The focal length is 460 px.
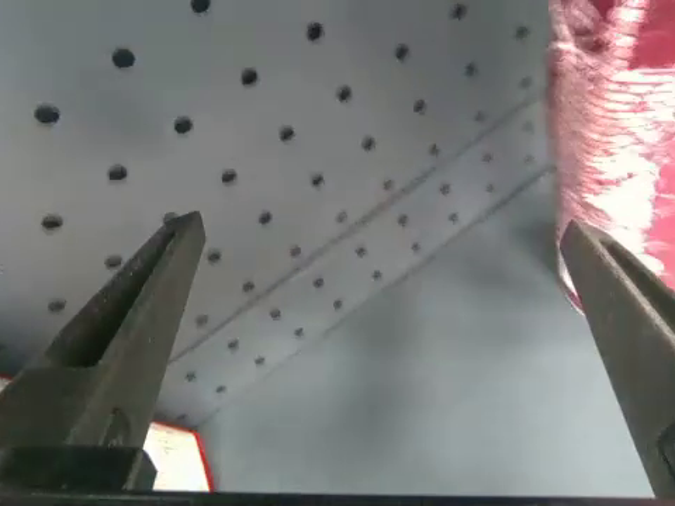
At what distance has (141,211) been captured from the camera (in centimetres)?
15.2

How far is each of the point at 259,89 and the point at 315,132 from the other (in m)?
0.027

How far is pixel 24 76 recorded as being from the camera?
0.113m

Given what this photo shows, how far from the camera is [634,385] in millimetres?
93

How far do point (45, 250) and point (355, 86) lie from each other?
11.3cm

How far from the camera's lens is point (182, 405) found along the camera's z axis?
228mm

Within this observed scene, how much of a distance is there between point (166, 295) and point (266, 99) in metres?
0.075

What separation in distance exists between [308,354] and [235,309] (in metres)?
0.059

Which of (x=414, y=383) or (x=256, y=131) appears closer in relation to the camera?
(x=256, y=131)

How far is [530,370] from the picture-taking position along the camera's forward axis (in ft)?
0.687

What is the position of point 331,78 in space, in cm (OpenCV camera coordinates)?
(-0.2, -5.8, 15.4)

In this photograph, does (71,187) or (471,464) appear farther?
(471,464)

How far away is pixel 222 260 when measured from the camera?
0.182 metres

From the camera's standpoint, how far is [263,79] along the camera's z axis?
0.143 m

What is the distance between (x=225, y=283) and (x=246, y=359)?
5.5 centimetres

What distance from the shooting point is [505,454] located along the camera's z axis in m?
0.195

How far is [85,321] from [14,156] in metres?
0.065

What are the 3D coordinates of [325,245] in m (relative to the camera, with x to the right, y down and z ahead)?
(-0.005, -0.003, 0.204)

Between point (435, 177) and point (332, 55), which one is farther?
point (435, 177)

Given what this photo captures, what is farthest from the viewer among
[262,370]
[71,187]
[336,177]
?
[262,370]

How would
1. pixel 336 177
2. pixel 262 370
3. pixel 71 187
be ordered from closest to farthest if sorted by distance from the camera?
pixel 71 187, pixel 336 177, pixel 262 370

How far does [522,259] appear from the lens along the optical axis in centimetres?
23.4

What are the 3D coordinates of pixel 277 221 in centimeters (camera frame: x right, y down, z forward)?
(-2.3, -1.2, 18.2)
